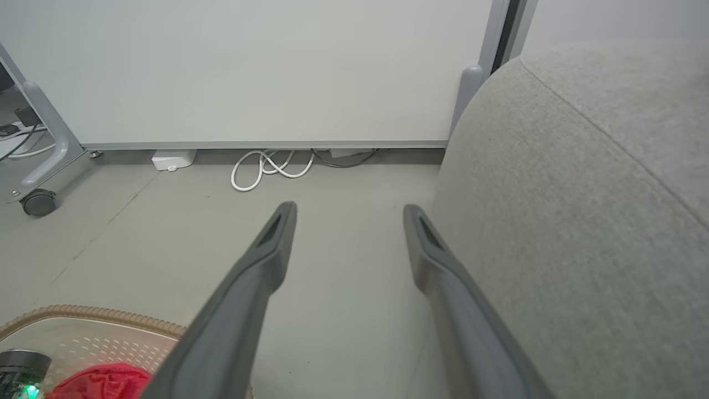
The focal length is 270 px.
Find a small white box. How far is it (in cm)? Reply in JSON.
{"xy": [174, 159], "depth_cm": 70.0}
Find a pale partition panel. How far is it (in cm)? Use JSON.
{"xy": [249, 66], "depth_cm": 52.8}
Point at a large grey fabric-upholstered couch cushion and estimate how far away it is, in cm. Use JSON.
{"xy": [581, 221], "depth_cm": 12.2}
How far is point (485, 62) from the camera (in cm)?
50.2
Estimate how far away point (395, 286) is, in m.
0.444
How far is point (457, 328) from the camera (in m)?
0.064
